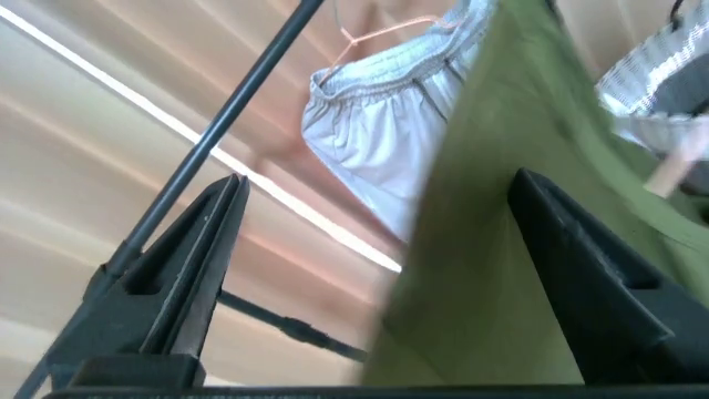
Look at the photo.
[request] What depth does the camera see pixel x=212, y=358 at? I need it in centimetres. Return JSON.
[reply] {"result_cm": 79}
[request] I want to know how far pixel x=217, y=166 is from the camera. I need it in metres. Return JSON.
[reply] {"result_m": 0.66}
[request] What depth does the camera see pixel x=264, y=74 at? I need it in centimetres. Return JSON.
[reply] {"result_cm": 49}
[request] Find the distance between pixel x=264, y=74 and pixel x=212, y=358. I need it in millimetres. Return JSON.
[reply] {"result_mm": 612}
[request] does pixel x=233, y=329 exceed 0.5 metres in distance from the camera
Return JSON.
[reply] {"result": true}
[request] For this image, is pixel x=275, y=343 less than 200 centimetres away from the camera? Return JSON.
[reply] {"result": true}
